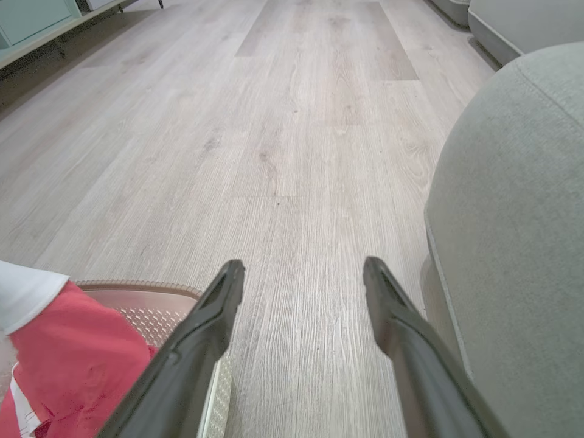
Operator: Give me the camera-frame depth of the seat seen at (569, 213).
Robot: It's 20 centimeters away.
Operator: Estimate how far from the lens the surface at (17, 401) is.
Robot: Roughly 35 centimeters from the viewpoint.
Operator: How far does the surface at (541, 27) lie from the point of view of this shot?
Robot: That's 79 centimeters.
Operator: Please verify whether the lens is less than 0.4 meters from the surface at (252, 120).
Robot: no
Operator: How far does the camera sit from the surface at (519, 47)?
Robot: It's about 90 centimeters away.
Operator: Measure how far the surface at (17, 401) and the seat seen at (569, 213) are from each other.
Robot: Around 58 centimeters, point to point.
